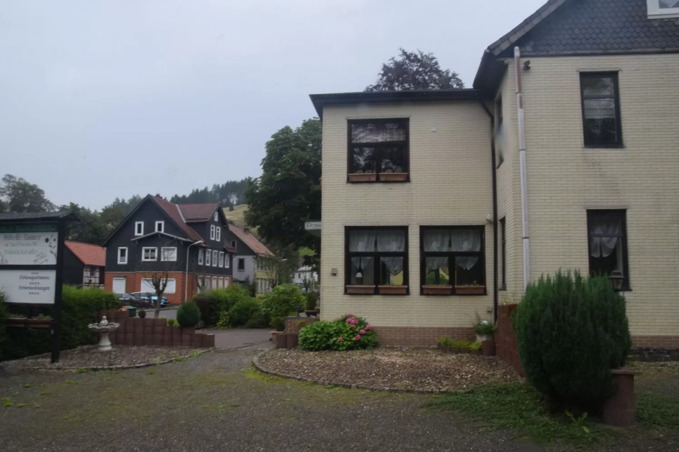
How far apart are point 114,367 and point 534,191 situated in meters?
8.94

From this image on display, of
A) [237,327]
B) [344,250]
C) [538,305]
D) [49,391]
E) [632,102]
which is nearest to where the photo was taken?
[538,305]

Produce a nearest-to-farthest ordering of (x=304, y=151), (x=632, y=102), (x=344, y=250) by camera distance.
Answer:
(x=632, y=102) < (x=344, y=250) < (x=304, y=151)

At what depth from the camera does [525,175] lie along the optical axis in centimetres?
1175

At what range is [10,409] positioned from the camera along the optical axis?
7.85 m

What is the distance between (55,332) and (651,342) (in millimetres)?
11764

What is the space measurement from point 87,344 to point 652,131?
13862 millimetres

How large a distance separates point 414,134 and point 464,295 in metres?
4.03

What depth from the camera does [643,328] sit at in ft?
37.0

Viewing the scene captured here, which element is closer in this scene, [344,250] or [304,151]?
[344,250]

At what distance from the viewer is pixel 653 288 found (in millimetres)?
11366

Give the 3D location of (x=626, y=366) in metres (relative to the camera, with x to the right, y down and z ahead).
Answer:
(3.43, 1.69, 7.01)

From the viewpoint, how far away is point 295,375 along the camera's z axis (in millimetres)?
9987

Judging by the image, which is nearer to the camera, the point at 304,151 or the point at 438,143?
the point at 438,143

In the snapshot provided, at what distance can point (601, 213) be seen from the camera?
11.8 metres

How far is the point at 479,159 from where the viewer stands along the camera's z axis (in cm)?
1398

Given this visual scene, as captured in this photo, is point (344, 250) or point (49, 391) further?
point (344, 250)

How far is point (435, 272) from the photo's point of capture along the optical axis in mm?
13904

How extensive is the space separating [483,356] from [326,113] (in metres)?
6.91

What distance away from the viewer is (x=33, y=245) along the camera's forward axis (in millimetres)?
12287

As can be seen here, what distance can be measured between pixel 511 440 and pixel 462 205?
840cm

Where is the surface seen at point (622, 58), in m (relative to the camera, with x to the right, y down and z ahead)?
(5.77, -3.43, 12.02)

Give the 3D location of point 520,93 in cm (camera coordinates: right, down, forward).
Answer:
(366, -268, 1189)
